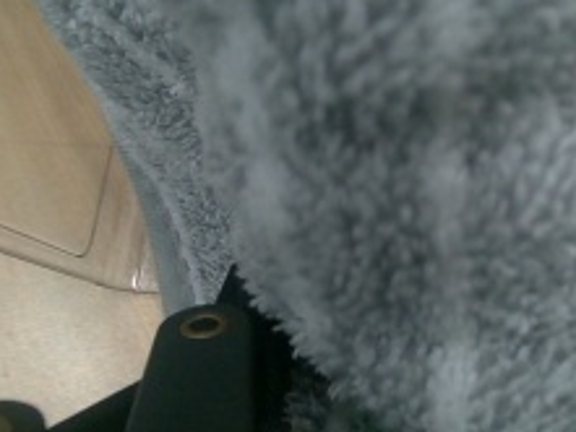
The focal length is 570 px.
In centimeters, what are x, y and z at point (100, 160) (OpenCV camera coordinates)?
(-5.9, -1.8, 18.9)

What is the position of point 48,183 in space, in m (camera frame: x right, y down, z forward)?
(-0.075, -0.011, 0.190)

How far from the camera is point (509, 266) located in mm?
61

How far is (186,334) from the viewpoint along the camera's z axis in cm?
7.6

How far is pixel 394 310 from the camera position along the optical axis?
0.07 meters

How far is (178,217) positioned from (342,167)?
0.191ft

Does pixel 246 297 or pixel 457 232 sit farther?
pixel 246 297

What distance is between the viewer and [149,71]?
0.296ft

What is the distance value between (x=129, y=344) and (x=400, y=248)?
0.410 ft

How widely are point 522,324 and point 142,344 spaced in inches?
5.04

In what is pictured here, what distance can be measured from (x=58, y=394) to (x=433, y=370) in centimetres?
13.4

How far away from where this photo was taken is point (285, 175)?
0.07 metres

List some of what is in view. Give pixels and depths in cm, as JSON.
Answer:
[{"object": "grey towel", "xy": [433, 149], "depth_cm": 5.8}]

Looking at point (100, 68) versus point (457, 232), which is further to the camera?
point (100, 68)

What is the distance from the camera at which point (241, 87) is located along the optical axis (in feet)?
0.20

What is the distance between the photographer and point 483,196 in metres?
0.06

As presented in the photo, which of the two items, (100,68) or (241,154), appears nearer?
(241,154)

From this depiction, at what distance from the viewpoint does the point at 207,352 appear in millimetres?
71
